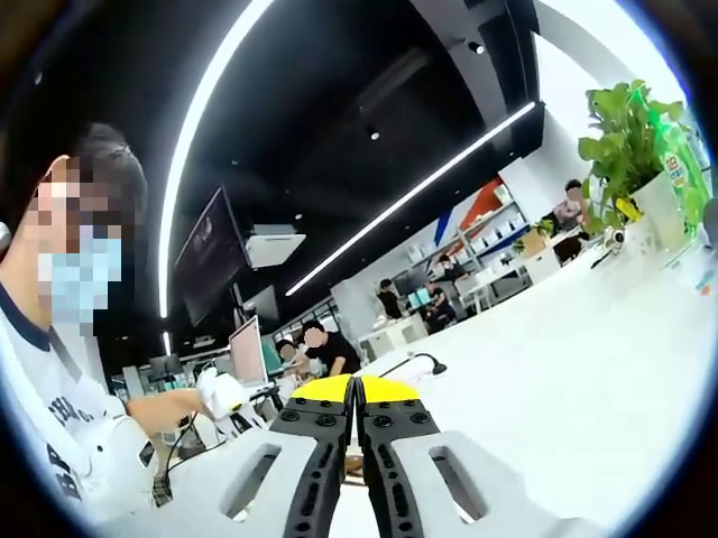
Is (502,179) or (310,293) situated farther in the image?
(310,293)

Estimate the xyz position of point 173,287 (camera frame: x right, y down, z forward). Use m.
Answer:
(-3.321, 0.345, 3.360)

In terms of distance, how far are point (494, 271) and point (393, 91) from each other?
2.602 m

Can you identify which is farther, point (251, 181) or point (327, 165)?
point (327, 165)

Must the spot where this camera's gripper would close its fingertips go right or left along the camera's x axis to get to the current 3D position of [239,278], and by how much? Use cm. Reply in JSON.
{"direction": "left", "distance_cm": 41.1}

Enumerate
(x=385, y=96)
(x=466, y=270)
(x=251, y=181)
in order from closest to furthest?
(x=385, y=96) → (x=251, y=181) → (x=466, y=270)

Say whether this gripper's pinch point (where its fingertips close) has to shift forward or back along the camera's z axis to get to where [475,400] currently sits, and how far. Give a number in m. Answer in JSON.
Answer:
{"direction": "forward", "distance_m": 0.157}

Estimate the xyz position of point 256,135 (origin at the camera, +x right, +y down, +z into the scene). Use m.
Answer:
(-1.043, -1.399, 2.035)

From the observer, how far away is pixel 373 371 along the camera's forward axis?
89.8cm

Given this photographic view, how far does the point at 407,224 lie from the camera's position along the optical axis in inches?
200.21

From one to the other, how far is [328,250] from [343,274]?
981 mm

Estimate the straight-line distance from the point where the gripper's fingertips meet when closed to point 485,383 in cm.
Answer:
31.2

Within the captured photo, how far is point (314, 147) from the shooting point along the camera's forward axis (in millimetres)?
2522

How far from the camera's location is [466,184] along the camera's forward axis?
4445mm

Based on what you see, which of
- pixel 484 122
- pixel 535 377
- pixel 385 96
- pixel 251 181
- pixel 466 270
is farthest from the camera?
pixel 466 270

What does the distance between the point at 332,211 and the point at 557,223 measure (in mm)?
3451

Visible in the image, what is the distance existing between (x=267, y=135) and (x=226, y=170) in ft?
2.101

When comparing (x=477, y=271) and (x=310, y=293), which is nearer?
(x=477, y=271)

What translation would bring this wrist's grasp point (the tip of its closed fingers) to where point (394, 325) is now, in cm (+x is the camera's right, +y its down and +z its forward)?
(60.3, 86.3, 357.3)

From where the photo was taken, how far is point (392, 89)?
6.739 feet

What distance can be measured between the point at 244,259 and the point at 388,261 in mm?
4825

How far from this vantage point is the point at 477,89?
2082mm

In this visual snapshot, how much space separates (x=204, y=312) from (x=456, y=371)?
3.168ft

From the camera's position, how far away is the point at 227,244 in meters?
0.741

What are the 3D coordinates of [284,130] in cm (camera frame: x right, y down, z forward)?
(-76.4, -147.4, 213.6)

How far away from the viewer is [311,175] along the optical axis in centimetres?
292.5

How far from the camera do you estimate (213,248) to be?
78.5cm
